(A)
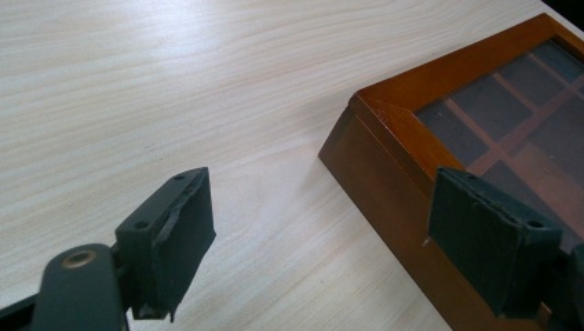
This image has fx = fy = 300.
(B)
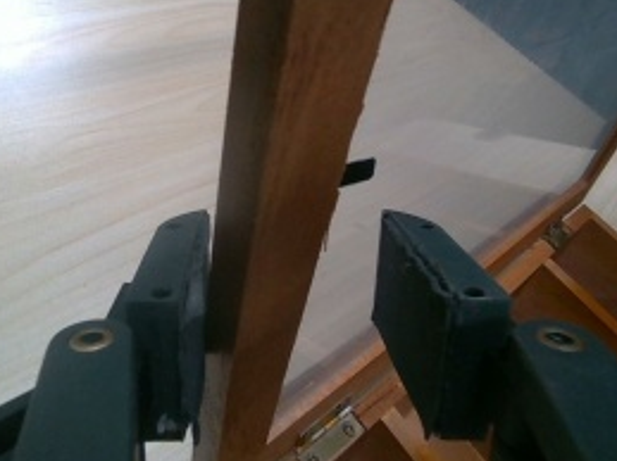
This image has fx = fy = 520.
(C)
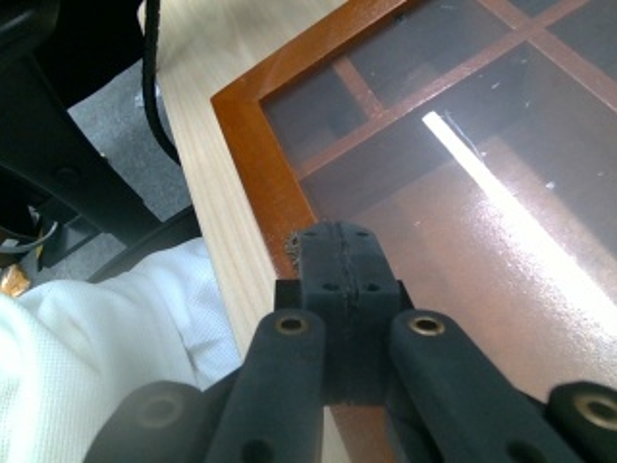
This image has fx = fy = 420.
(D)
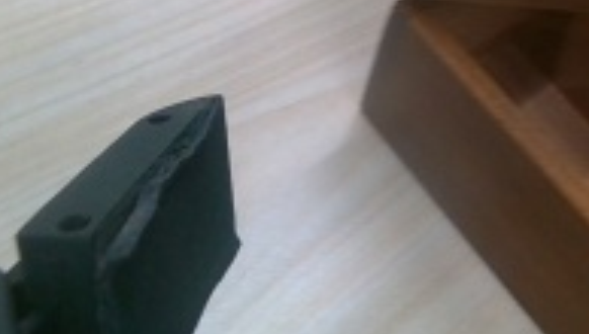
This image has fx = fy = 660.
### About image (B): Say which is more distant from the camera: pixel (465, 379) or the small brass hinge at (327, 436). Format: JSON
{"answer": "small brass hinge at (327, 436)"}

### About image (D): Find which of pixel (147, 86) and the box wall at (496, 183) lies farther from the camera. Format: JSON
{"answer": "pixel (147, 86)"}

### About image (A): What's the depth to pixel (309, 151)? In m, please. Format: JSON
{"answer_m": 0.20}

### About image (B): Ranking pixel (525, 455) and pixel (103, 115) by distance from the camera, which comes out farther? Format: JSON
{"answer": "pixel (103, 115)"}

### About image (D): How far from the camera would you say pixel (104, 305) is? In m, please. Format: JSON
{"answer_m": 0.07}

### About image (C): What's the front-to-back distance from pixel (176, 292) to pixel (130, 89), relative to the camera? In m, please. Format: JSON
{"answer_m": 1.39}

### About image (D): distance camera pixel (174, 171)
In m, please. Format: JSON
{"answer_m": 0.08}

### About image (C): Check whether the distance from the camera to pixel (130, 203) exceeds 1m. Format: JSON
{"answer": false}

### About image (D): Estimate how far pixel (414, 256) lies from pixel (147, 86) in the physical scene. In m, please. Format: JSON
{"answer_m": 0.09}

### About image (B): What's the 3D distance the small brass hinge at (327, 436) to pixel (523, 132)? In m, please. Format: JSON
{"answer_m": 0.13}

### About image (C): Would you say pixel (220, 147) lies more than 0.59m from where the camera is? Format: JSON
{"answer": false}

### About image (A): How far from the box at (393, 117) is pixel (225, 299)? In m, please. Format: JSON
{"answer_m": 0.12}

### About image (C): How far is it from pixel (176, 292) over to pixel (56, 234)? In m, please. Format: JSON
{"answer_m": 1.47}

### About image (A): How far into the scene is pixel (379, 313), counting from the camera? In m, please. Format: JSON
{"answer_m": 0.16}

